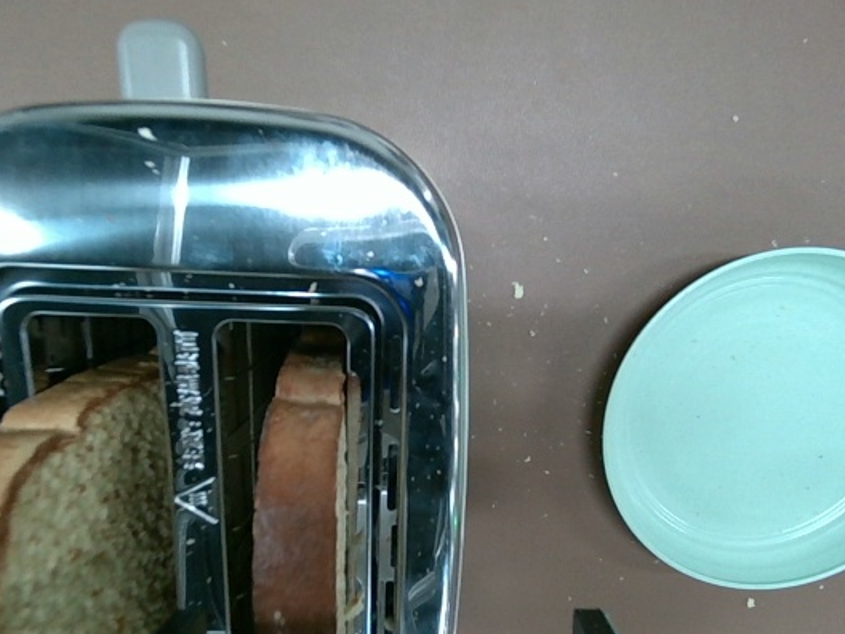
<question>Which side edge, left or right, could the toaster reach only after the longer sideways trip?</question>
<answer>right</answer>
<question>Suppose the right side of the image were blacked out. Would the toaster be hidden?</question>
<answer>no</answer>
